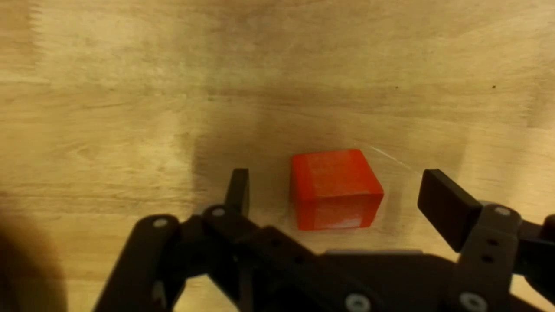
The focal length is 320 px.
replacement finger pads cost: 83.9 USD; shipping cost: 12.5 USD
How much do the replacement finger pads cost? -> The replacement finger pads cost 83.9 USD.
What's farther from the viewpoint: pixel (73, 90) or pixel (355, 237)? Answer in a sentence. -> Of the pair pixel (73, 90) and pixel (355, 237), the one farther out is pixel (355, 237).
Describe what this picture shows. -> A red block sits on a light wooden surface between the black fingers of a gripper.
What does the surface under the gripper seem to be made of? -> It seems to be made of wood, as a grain pattern is visible.
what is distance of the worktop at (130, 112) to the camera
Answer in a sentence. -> Relative to the camera, the worktop at (130, 112) sits at a depth of 17.2 centimetres.
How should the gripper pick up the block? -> Centre the block between the two fingers and close them gently on its opposite sides.
